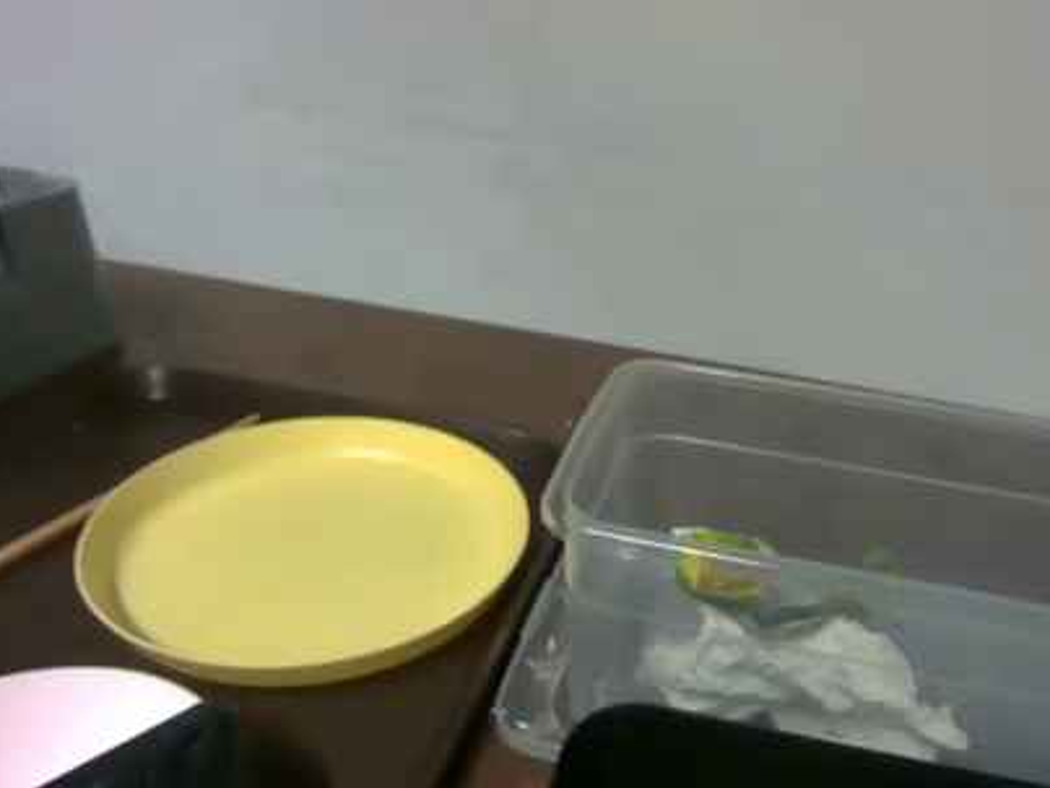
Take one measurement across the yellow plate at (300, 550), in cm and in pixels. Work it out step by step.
Actual span ≈ 18.0 cm
Edge pixels: (76, 552), (521, 552)
Span in pixels = 521 - 76 = 445 px
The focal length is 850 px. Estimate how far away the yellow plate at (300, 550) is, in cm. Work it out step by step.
Distance from the camera = focal length · actual span / span in pixels = 850 · 18.0 / 445 = 34.4 cm
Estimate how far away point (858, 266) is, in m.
0.559
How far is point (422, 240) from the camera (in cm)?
61.6
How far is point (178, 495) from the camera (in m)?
0.395
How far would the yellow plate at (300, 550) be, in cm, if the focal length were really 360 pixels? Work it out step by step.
Distance from the camera = focal length · actual span / span in pixels = 360 · 18.0 / 445 = 14.6 cm
